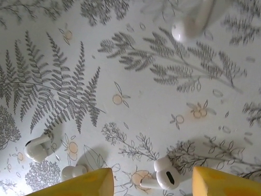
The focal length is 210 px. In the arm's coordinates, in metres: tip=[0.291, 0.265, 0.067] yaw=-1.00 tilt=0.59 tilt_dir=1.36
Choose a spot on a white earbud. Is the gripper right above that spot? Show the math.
White earbud: at (164, 175)
Going straight down, the gripper lands at: (185, 148)
Gap right in the picture ~ -0.011 m
Gap up in the picture ~ -0.017 m
Picture right, in the arm's axes = (cos(yaw), sin(yaw)) = (cos(-1.00), sin(-1.00)) = (0.540, -0.841)
Picture up, in the arm's axes = (-sin(yaw), cos(yaw)) = (0.841, 0.540)
Move = gap right * picture right + gap up * picture up = -0.011 * (0.540, -0.841) + (-0.017) * (0.841, 0.540) = (-0.020, 0.000) m
New position = tip + move = (0.291, 0.265) + (-0.020, 0.000) = (0.271, 0.265) m
Length of the move = sqrt((-0.020)**2 + 0.000**2) = 0.02000 m
Lined up (within 0.02 m)? 0.02000 >= 0.02, so no
